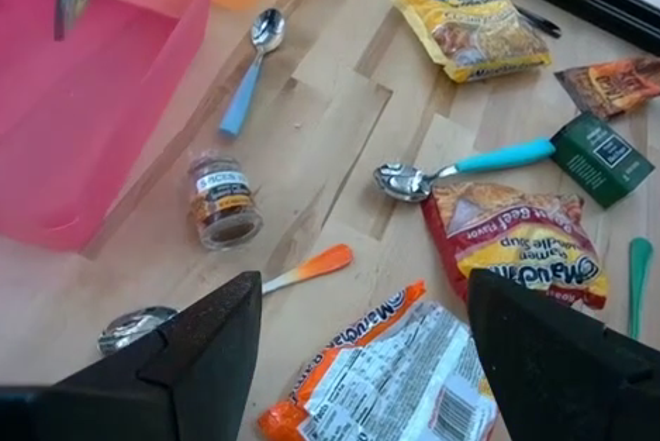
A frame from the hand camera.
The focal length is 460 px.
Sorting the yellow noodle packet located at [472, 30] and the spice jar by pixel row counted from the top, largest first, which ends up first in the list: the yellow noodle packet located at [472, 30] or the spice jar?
the spice jar
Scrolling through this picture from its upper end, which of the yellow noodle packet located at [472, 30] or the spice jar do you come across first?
the yellow noodle packet
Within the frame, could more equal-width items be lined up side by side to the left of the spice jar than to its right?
no
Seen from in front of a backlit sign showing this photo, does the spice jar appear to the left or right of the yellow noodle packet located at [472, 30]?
left
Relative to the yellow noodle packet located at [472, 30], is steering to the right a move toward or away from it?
toward
